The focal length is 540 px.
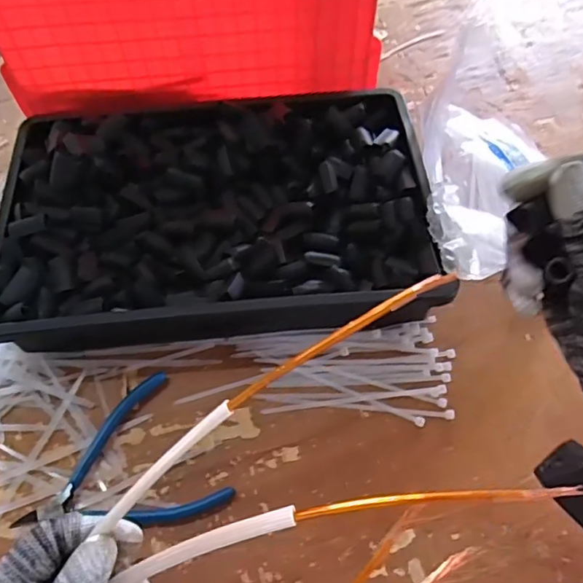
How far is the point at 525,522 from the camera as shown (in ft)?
1.236

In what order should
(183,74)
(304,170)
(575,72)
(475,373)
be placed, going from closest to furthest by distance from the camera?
(475,373)
(304,170)
(183,74)
(575,72)

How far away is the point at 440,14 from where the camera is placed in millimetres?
720

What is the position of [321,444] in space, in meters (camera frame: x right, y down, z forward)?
(0.023, 0.119, 0.412)

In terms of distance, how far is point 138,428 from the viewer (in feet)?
1.367

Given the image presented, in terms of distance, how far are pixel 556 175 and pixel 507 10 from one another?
0.580m

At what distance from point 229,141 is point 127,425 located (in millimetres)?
276

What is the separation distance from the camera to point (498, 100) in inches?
24.92

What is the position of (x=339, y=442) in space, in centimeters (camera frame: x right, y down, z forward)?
(3.8, 11.8, 41.3)

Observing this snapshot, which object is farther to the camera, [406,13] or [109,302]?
[406,13]

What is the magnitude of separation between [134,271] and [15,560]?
0.797 feet

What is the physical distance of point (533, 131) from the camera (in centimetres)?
60.3

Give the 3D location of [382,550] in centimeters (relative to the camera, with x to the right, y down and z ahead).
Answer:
(6.4, 18.2, 37.0)

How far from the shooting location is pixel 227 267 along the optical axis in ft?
1.477

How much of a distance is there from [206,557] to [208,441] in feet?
0.273

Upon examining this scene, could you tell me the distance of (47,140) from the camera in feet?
1.630

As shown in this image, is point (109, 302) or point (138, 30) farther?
point (138, 30)

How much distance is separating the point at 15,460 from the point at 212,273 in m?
0.210

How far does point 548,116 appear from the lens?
0.610 metres

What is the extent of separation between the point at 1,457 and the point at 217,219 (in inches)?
10.15

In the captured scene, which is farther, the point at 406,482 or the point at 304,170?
the point at 304,170

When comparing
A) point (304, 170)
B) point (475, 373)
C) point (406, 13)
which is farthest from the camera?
point (406, 13)

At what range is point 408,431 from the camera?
1.358ft
